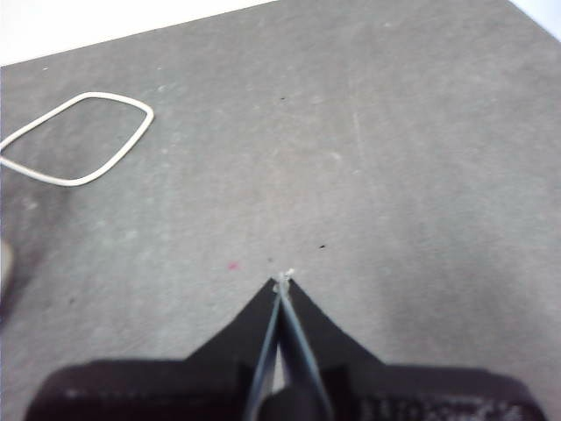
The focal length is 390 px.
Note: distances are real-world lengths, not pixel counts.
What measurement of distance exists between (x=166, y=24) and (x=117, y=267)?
1.630 feet

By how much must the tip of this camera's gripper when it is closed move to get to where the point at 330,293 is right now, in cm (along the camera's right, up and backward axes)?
(3.8, -4.8, -21.5)

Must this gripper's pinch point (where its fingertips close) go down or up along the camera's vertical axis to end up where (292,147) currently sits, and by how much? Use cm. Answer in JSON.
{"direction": "up", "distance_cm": 9.9}

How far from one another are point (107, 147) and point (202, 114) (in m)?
0.131

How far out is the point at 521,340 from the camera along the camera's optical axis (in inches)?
11.90

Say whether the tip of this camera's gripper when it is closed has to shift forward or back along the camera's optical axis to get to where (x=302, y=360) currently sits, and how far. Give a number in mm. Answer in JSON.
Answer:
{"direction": "back", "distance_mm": 44}

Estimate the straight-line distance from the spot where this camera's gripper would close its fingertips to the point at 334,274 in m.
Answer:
0.232

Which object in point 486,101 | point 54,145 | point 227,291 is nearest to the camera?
point 227,291

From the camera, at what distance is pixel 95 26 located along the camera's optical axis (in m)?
0.686

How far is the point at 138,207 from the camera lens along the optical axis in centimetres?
44.4

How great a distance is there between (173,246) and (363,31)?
432mm

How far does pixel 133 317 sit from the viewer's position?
362 millimetres

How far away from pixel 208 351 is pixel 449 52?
0.567m

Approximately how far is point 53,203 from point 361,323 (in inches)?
14.92

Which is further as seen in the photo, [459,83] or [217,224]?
[459,83]

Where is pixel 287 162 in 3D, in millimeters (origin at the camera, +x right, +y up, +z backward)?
(0, 54, -454)

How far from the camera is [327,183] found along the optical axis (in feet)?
1.401

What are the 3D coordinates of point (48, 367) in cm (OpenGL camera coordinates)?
(-20.7, -13.7, -34.4)

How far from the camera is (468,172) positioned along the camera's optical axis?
16.07 inches

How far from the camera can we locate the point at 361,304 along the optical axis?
1.110 feet

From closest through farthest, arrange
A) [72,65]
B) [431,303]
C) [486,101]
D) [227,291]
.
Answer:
[431,303] → [227,291] → [486,101] → [72,65]

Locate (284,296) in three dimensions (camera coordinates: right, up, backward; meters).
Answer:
(-0.001, -0.025, -0.113)

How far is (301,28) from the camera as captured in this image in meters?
0.632

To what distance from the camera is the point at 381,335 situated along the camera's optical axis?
1.051ft

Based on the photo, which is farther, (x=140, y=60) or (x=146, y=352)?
(x=140, y=60)

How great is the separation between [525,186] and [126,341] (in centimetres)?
40.0

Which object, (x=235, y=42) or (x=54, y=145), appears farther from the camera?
(x=235, y=42)
